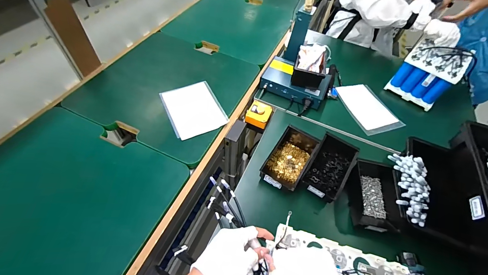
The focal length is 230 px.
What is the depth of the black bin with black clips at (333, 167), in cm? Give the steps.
Endpoints: (345, 142), (316, 194)
Real size ≈ 16.7 cm
Apparent size = √((345 − 316)² + (194 − 142)²) = 60 px
Depth = focal length × real size / apparent size = 230 × 16.7 / 60 = 64.0 cm
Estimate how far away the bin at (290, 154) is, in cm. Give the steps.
Endpoints: (305, 132), (273, 186)
Real size ≈ 17.7 cm
Apparent size = √((305 − 273)² + (186 − 132)²) = 63 px
Depth = focal length × real size / apparent size = 230 × 17.7 / 63 = 64.6 cm
